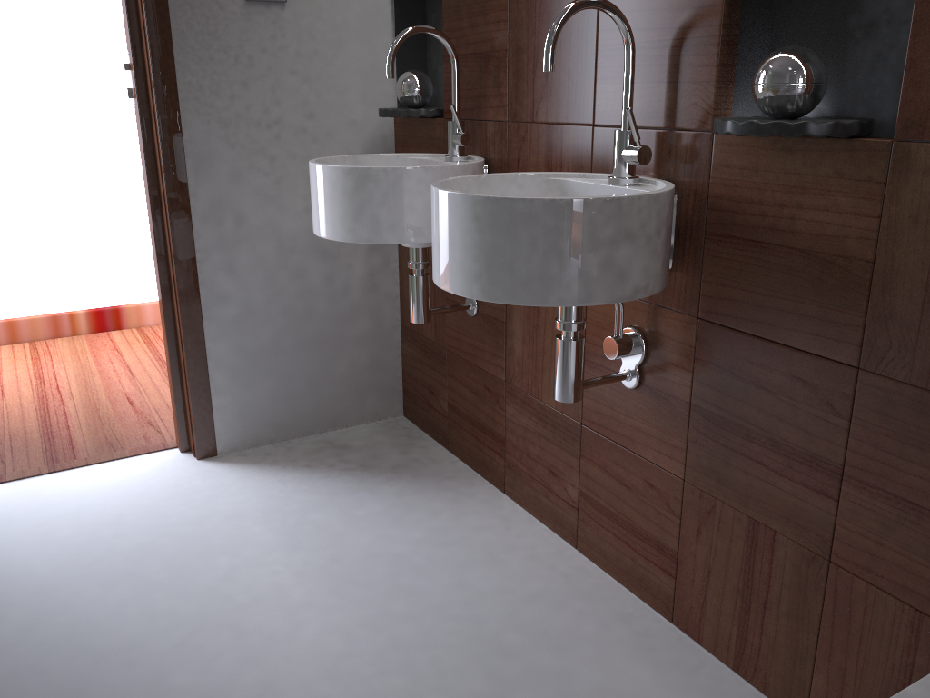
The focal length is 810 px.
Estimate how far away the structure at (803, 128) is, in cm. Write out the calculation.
Endpoints: (713, 125), (873, 127)
Real size ≈ 23.7 cm
Size in pixels = √((873 - 713)² + (127 - 125)²) = 160 px
Depth = focal length × real size / size in pixels = 810 × 23.7 / 160 = 120.0 cm
